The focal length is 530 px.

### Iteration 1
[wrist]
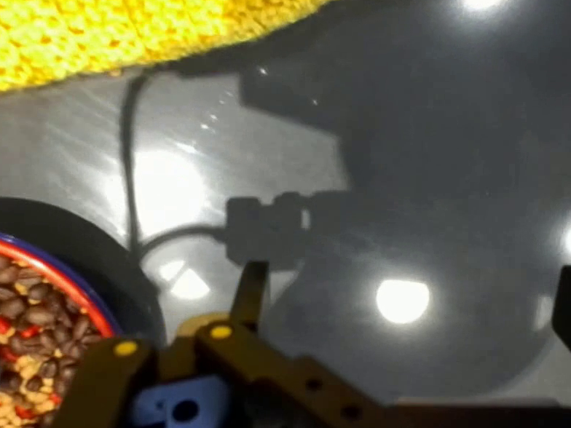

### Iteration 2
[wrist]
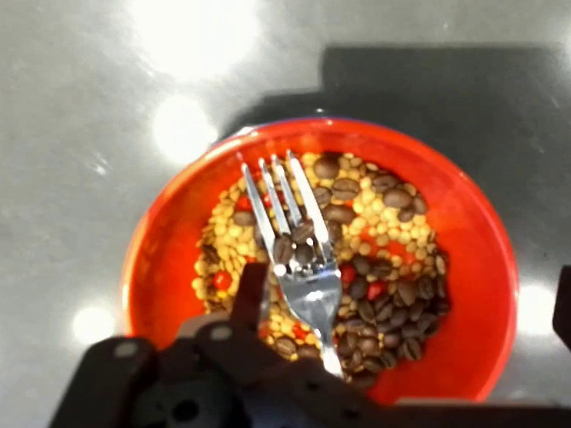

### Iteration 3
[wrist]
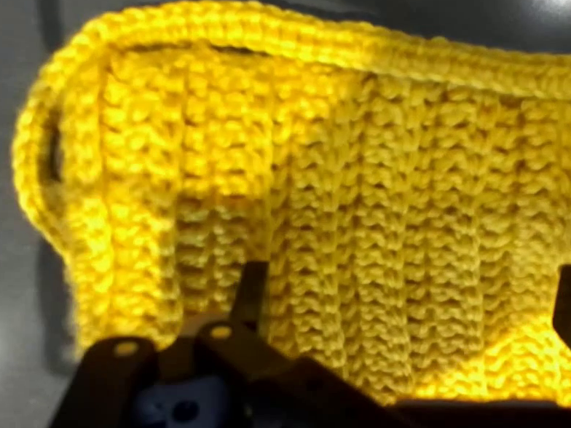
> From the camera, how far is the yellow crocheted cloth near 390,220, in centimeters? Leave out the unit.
16.4
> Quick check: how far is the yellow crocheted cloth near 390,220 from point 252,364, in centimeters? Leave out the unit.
7.7
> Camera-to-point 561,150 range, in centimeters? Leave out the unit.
15.3
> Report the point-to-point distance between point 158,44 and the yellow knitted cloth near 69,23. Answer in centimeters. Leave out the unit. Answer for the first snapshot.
3.3
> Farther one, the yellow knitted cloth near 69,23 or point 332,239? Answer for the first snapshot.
point 332,239
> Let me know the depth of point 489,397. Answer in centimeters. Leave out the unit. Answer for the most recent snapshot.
18.0
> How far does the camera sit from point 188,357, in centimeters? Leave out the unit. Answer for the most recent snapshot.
11.3
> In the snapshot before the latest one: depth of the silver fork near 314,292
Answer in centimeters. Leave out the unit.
22.3
